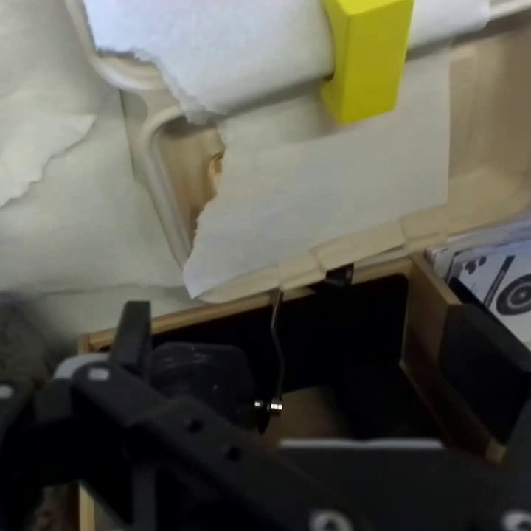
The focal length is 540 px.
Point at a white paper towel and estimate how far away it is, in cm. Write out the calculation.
Position in the image: (321, 179)
Endpoints: (203, 211), (449, 118)
Span in pixels = sqrt((449 - 203)**2 + (211 - 118)**2) = 263 px
Real span ~ 13.5 cm
Depth = focal length * real span / span in pixels = 540 * 13.5 / 263 = 27.7 cm
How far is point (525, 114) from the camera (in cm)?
29.9
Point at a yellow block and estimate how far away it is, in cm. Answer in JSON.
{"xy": [370, 23], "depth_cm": 22.0}
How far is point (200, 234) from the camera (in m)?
0.282
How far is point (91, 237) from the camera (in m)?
0.336
